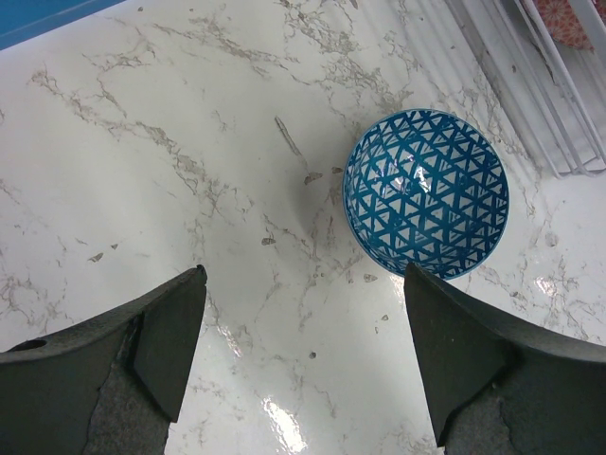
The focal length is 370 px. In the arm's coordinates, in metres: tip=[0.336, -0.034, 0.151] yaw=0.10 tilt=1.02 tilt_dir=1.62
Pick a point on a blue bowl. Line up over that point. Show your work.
Blue bowl: at (426, 191)
Spot straight below the gripper: (290, 278)
Offset right in the picture: about 0.108 m
Offset up in the picture: about 0.068 m
Picture right, in the arm's axes = (cos(yaw), sin(yaw)) = (cos(0.10), sin(0.10)) = (0.995, 0.100)
Picture up, in the arm's axes = (-sin(yaw), cos(yaw)) = (-0.100, 0.995)
Move = offset right * picture right + offset up * picture up = 0.108 * (0.995, 0.100) + 0.068 * (-0.100, 0.995) = (0.101, 0.078) m
New position = tip + move = (0.336, -0.034) + (0.101, 0.078) = (0.437, 0.044) m
Distance to move = sqrt(0.101^2 + 0.078^2) = 0.128 m
Lined up already (within 0.02 m)? 0.128 >= 0.02, so no
